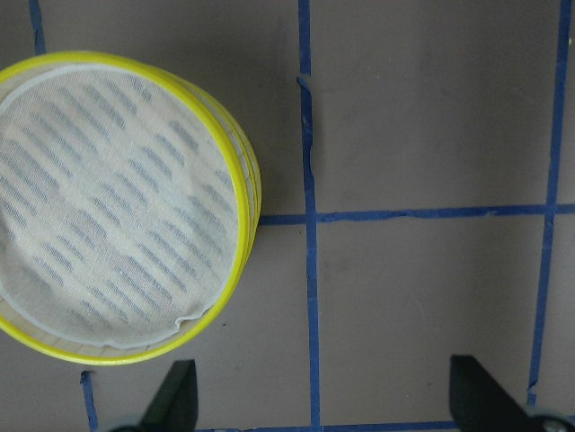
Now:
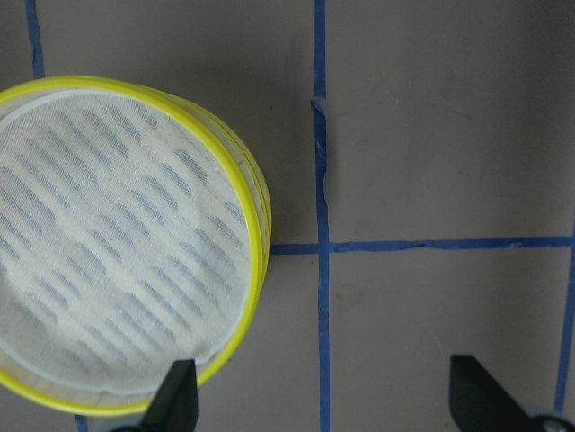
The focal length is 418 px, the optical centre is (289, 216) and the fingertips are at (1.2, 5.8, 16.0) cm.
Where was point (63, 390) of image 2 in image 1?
[69, 344]
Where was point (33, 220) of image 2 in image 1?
[39, 188]
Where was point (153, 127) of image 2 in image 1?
[147, 100]
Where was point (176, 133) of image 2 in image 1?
[169, 105]
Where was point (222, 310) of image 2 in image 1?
[214, 271]
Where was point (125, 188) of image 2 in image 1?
[123, 158]
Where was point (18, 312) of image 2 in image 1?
[26, 275]
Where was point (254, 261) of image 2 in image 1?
[241, 225]
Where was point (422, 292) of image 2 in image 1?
[404, 258]
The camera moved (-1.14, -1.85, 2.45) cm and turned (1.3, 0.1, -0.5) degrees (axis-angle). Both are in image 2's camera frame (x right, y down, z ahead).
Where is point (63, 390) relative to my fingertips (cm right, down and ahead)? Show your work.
Same point in image 1: (69, 344)
Lens distortion: small
Corrected for the turn = (69, 344) rotated by (-1.3, -0.1, 0.5) degrees = (65, 353)
Disparity in y = 353 - 390 = -37 px
Pixels from centre = 353 - 216 = 137 px
Depth = (focal length · move down - pixels from centre · move ahead) / disparity = (418 · (-1.85) - 137 · 2.45) / (-37) = (-773.3 - 335.65) / (-37) = -1108.95 / (-37) = 30.0 cm
Right of the camera = (x - centre x) · depth / focal length = (63 - 289) · 30.0 / 418 = -16.2 cm
Down from the camera = (y - centre y) · depth / focal length = (390 - 216) · 30.0 / 418 = 12.5 cm
Offset = (right, down, depth) - fingertips = (-16.2, 12.5, 30.0) - (1.2, 5.8, 16.0) = (-17.4, 6.7, 14.0) cm
Between the fingers? no
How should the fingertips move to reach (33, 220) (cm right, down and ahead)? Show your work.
Same point in image 1: (39, 188)
Lens distortion: small
Corrected for the turn = (39, 188) rotated by (-1.3, -0.1, 0.5) degrees = (39, 195)
Disparity in y = 195 - 220 = -25 px
Pixels from centre = 195 - 216 = -21 px
Depth = (focal length · move down - pixels from centre · move ahead) / disparity = (418 · (-1.85) - (-21) · 2.45) / (-25) = (-773.3 - (-51.45)) / (-25) = -721.85 / (-25) = 28.9 cm
Right of the camera = (x - centre x) · depth / focal length = (33 - 289) · 28.9 / 418 = -17.7 cm
Down from the camera = (y - centre y) · depth / focal length = (220 - 216) · 28.9 / 418 = 0.3 cm
Offset = (right, down, depth) - fingertips = (-17.7, 0.3, 28.9) - (1.2, 5.8, 16.0) = (-18.9, -5.5, 12.9) cm
Between the fingers? no
